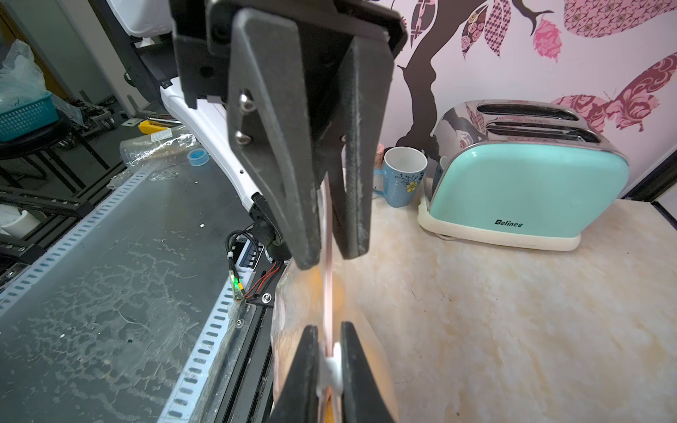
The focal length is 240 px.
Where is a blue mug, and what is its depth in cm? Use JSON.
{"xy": [405, 162], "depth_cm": 49.0}
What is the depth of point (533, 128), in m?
0.364
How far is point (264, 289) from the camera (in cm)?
39.4
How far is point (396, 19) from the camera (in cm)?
10.9
